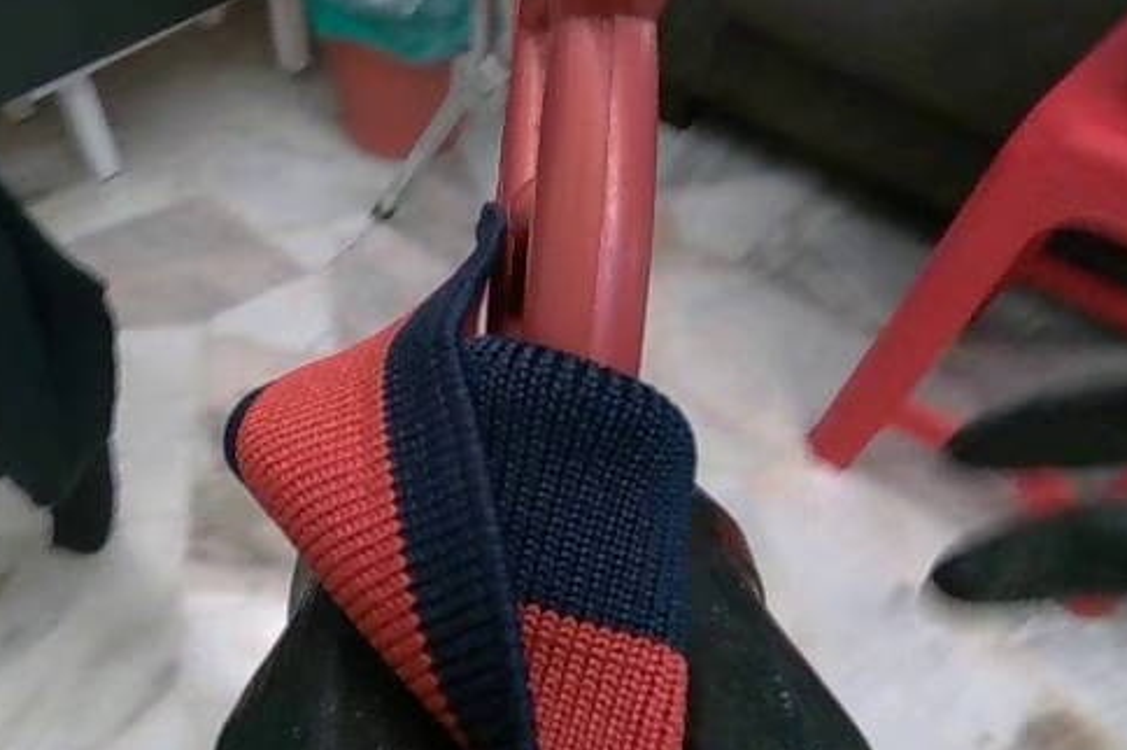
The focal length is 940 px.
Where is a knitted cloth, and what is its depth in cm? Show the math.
Position in the image: (480, 494)
Endpoints: (424, 703), (688, 524)
Apparent size = sqrt((688 - 424)^2 + (703 - 524)^2) = 319 px
Real size: about 2.1 cm
Distance from the camera = focal length * real size / apparent size = 940 * 2.1 / 319 = 6.2 cm
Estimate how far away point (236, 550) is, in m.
0.982
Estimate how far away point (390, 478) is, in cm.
6.0
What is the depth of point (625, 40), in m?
0.074
